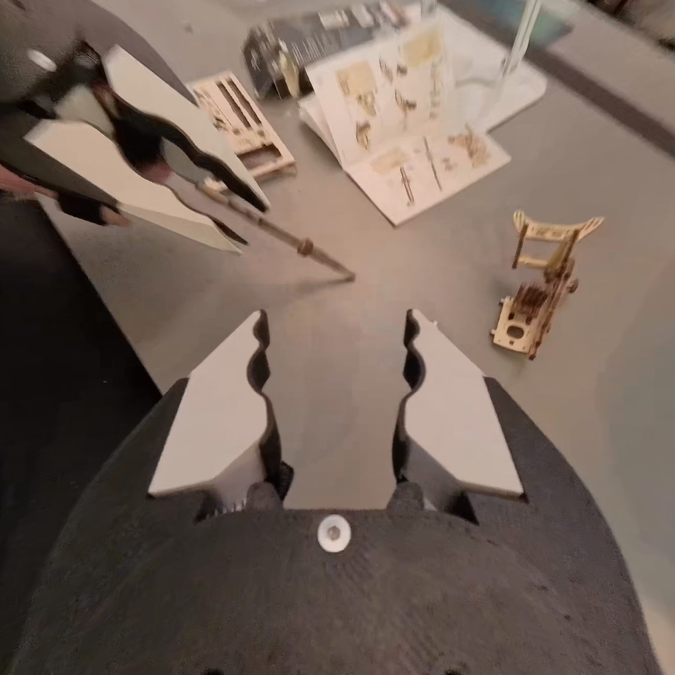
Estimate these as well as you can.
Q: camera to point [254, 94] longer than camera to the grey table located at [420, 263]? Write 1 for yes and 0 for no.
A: 1
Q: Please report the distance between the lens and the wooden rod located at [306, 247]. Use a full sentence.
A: The wooden rod located at [306, 247] appears at a camera distance of 24.0cm.
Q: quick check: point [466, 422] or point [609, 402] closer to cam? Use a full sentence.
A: From the camera's viewpoint, the closer of point [466, 422] and point [609, 402] is point [466, 422].
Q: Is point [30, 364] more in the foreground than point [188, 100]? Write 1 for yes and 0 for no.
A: 0
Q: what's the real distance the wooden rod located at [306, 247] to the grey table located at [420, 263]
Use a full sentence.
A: The straight-line distance between the wooden rod located at [306, 247] and the grey table located at [420, 263] is 10.8cm.
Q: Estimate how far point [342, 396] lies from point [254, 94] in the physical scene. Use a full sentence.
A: The estimated distance from point [342, 396] to point [254, 94] is 36.4cm.
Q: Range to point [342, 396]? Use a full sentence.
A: Along the camera's viewing axis, point [342, 396] is 22.4cm out.
